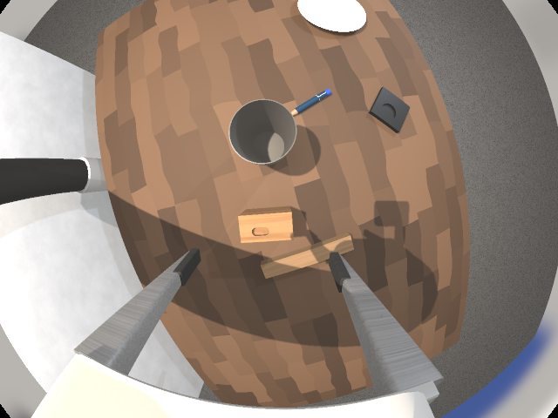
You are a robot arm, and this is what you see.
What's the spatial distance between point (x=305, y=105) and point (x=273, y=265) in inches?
Approximately 11.4 inches
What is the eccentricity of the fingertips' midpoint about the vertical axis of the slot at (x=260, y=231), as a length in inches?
Approximately 1.3 inches
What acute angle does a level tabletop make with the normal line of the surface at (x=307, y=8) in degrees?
Approximately 65°
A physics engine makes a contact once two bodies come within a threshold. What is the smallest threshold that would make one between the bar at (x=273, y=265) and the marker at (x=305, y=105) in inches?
Approximately 9.1 inches
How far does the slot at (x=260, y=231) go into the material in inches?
Approximately 0.3 inches
